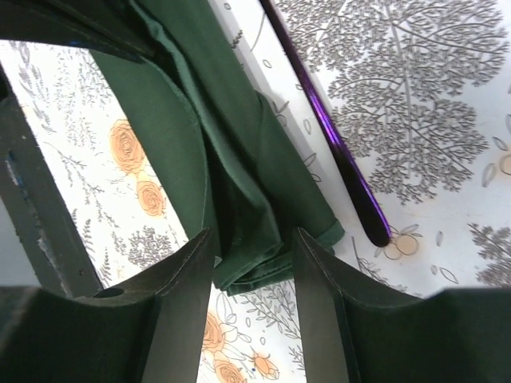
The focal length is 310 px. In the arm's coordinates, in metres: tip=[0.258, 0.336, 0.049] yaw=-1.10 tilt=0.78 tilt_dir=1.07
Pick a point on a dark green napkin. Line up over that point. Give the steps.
Dark green napkin: pixel (233, 175)
Spot straight below the gripper: (265, 227)
Offset right in the image ≈ -0.017 m
Offset up in the image ≈ 0.026 m
Image right, in the arm's axes = (cos(yaw), sin(yaw)) = (cos(-1.10), sin(-1.10)) = (0.454, -0.891)
Image up, in the arm's axes = (-sin(yaw), cos(yaw)) = (0.891, 0.454)
Move = offset right × image right + offset up × image up = -0.017 × (0.454, -0.891) + 0.026 × (0.891, 0.454) = (0.015, 0.027) m
Target = tip + move = (0.258, 0.336) + (0.015, 0.027) = (0.273, 0.363) m
Distance to move = √(0.015² + 0.027²) = 0.031 m
Lined up before the move (within 0.02 m)? 0.031 ≥ 0.02, so no
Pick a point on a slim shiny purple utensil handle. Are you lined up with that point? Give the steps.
Slim shiny purple utensil handle: pixel (375, 225)
Spot straight below the gripper: (265, 227)
Offset right in the image ≈ 0.050 m
Offset up in the image ≈ 0.004 m
Image right, in the arm's axes = (cos(yaw), sin(yaw)) = (cos(-1.10), sin(-1.10)) = (0.454, -0.891)
Image up, in the arm's axes = (-sin(yaw), cos(yaw)) = (0.891, 0.454)
Move = offset right × image right + offset up × image up = 0.050 × (0.454, -0.891) + 0.004 × (0.891, 0.454) = (0.026, -0.043) m
Target = tip + move = (0.258, 0.336) + (0.026, -0.043) = (0.284, 0.293) m
Distance to move = √(0.026² + (-0.043)²) = 0.050 m
Lined up (within 0.02 m)? 0.050 ≥ 0.02, so no
